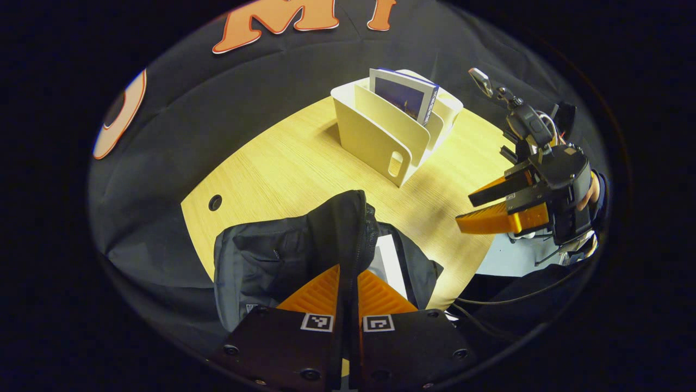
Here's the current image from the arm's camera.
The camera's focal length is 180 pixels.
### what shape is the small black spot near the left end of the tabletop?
round

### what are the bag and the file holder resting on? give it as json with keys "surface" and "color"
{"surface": "wooden table", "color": "light yellowish brown"}

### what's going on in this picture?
a robot gripper with orange fingers is at a dark fabric bag on a table, with a cream file holder behind it and another robot arm off to the right.

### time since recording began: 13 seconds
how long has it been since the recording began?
it's been 13 seconds since the recording began.

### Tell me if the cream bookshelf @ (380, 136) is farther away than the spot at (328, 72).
no

